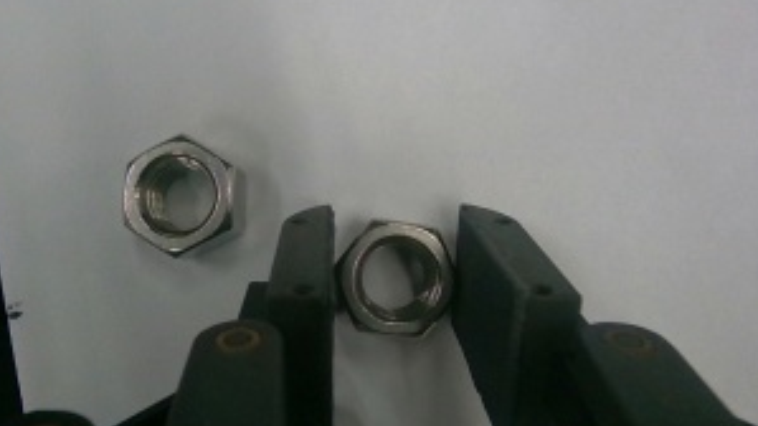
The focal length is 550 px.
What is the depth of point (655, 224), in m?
0.109
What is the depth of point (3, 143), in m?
0.116
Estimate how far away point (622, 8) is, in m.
0.112
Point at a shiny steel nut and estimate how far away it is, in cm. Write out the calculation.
Position in the image: (409, 320)
Edges: (395, 221), (395, 333)
Size in pixels = 333 - 221 = 112 px
True size ~ 1.8 cm
Depth = focal length * true size / size in pixels = 550 * 1.8 / 112 = 8.8 cm
